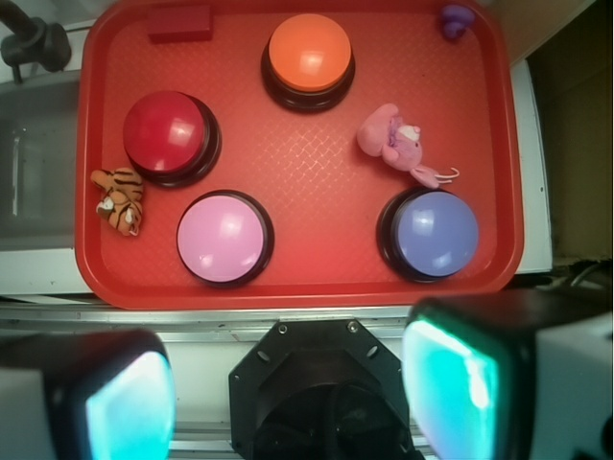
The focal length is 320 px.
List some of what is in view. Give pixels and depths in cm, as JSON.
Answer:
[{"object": "orange button", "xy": [309, 53], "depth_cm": 26.3}, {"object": "pink button", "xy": [222, 236], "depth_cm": 25.7}, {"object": "blue button", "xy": [437, 232], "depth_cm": 25.9}, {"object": "red tray", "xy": [298, 284], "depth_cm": 28.9}, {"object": "red button", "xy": [165, 131], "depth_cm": 25.9}]

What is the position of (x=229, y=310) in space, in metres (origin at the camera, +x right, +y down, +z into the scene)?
(-0.055, 0.068, 0.283)

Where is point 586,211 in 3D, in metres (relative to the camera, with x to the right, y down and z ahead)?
(0.286, -0.023, 0.281)

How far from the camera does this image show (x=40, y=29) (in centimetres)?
26.4

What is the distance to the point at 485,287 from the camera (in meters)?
0.284

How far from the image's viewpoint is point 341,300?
28.2 centimetres

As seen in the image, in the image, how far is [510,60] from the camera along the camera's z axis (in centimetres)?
28.5

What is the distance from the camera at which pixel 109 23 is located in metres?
0.288

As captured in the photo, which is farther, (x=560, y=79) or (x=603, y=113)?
(x=560, y=79)

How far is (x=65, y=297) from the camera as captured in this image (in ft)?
0.944

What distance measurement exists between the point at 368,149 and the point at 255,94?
12.1cm

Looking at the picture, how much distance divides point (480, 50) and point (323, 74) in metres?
0.176

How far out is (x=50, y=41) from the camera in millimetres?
272

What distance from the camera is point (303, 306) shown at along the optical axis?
280mm

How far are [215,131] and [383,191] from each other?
6.41 inches

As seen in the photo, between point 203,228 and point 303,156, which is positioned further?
point 303,156

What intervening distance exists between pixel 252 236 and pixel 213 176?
0.075 metres
